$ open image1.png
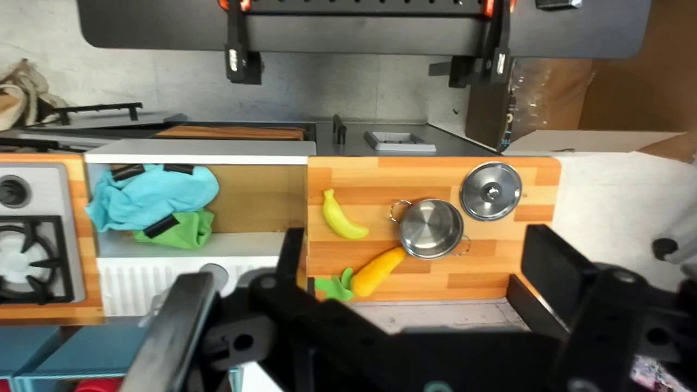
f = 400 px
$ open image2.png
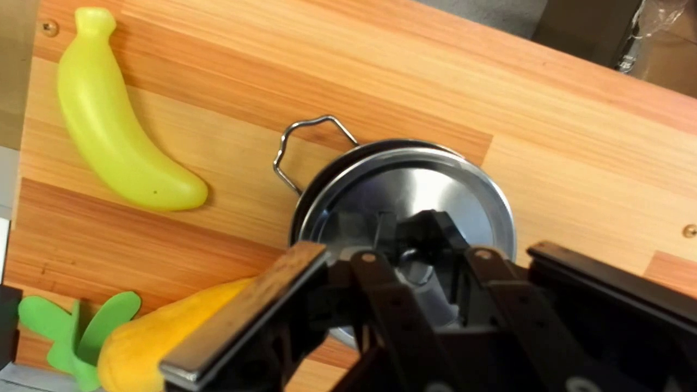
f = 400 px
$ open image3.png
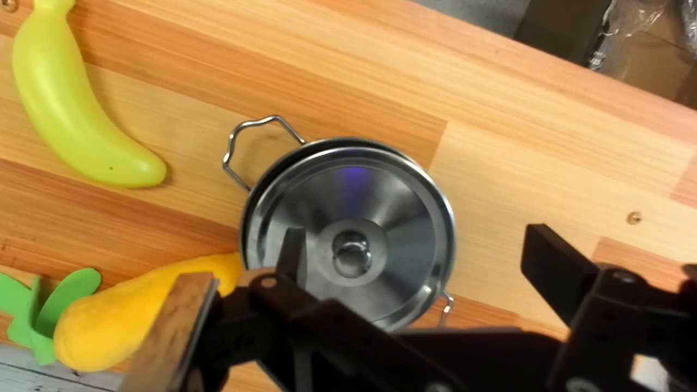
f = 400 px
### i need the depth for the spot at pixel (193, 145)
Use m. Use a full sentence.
The spot at pixel (193, 145) appears at a camera distance of 0.207 m.

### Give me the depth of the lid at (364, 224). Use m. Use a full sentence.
The lid at (364, 224) lies at roughly 0.195 m from the camera.

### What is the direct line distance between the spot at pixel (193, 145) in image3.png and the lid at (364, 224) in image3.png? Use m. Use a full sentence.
The actual distance between the spot at pixel (193, 145) in image3.png and the lid at (364, 224) in image3.png is close to 0.098 m.

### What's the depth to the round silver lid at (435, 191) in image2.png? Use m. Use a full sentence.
From the lens, the round silver lid at (435, 191) in image2.png is about 0.174 m away.

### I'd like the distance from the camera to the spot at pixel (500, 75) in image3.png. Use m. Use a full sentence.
The spot at pixel (500, 75) in image3.png is at a depth of 0.203 m.

